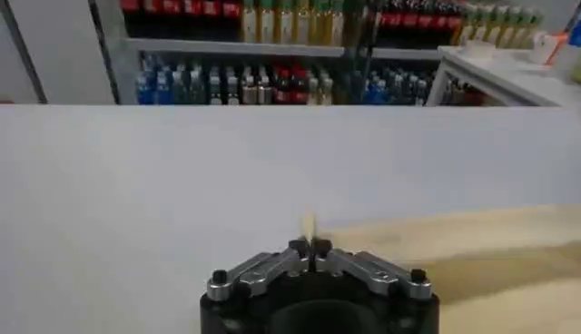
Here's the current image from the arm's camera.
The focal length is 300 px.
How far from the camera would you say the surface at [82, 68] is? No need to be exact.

1.7 meters.

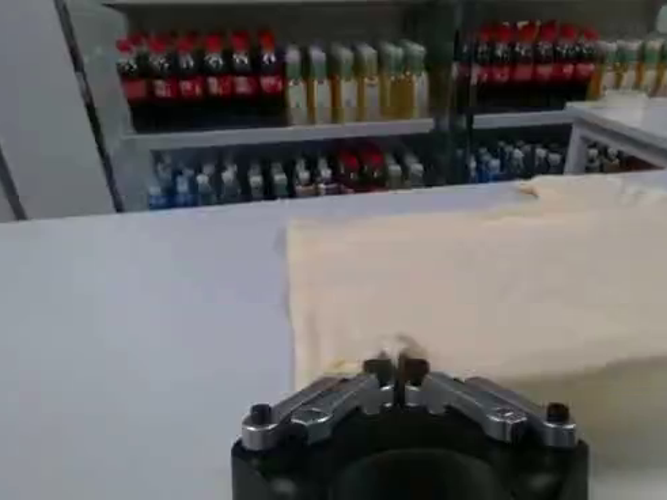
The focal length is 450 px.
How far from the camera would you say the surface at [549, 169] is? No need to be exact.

1.4 meters.

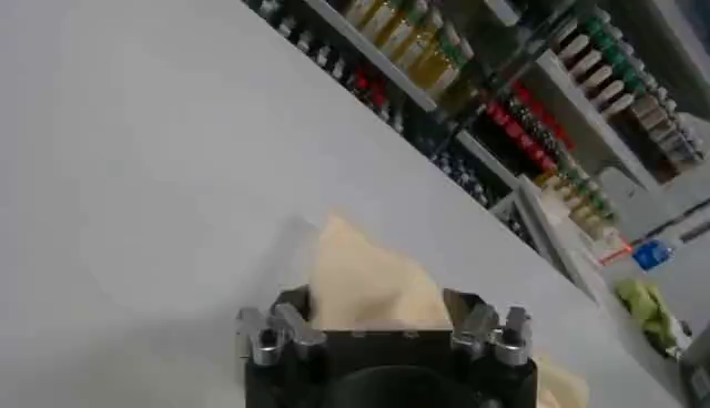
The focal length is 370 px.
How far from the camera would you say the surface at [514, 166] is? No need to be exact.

1.4 meters.

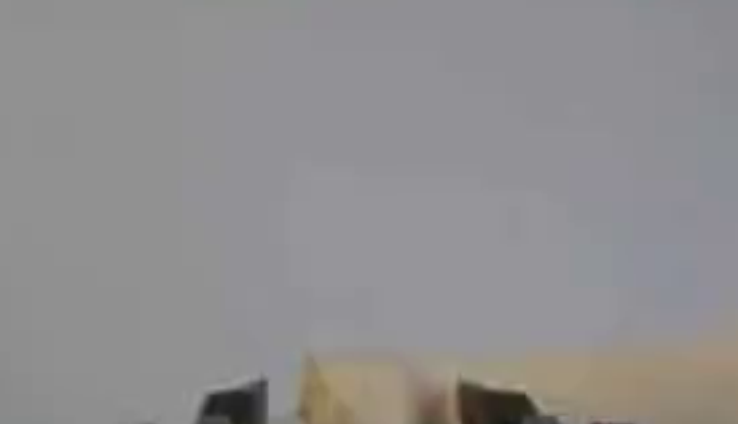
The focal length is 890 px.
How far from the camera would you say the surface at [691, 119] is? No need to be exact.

0.4 meters.

